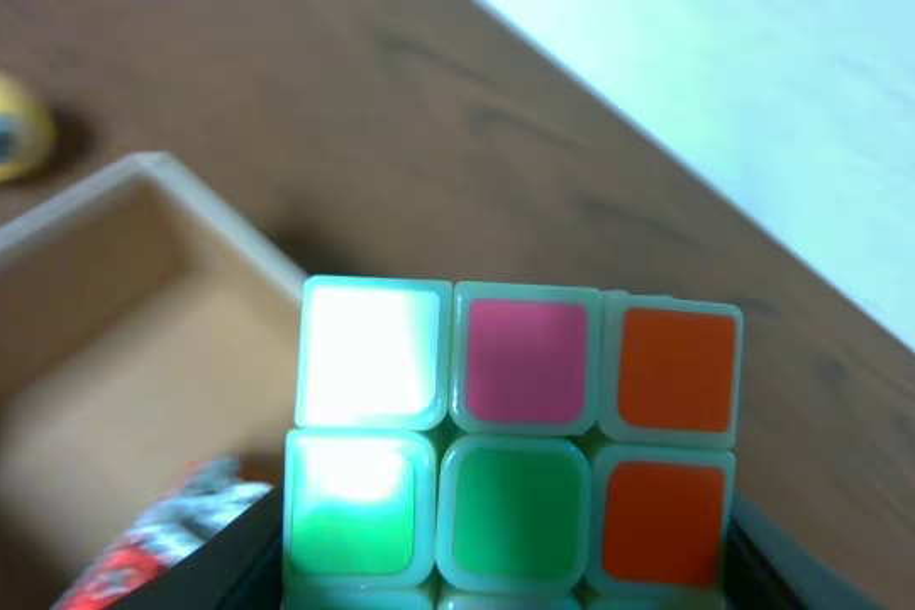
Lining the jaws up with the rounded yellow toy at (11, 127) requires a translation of 249 mm to the left and 38 mm up.
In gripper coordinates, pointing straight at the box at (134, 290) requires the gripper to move down.
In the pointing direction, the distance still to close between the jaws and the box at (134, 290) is 183 mm.
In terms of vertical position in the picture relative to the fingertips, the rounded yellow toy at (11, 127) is further up.
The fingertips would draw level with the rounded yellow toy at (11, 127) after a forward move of 211 mm.
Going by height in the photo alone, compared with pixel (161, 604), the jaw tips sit higher.
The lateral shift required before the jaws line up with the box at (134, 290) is 190 mm to the left.
